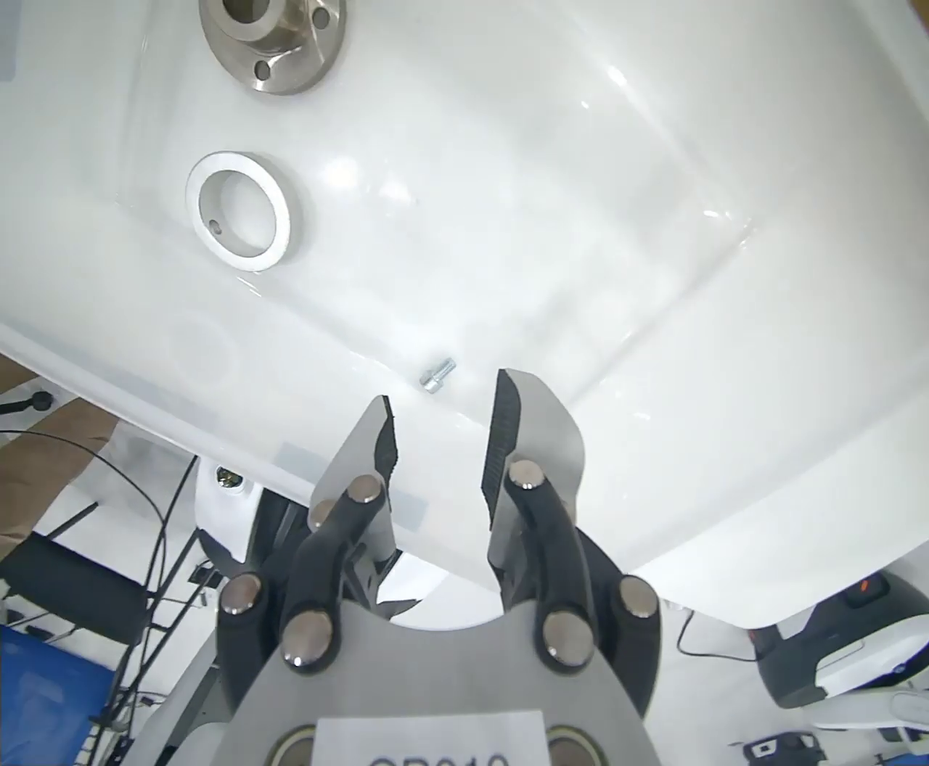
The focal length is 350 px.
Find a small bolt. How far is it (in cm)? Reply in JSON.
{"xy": [437, 376], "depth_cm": 21.2}
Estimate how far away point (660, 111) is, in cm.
13.3
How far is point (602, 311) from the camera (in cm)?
18.3
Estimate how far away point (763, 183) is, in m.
0.144
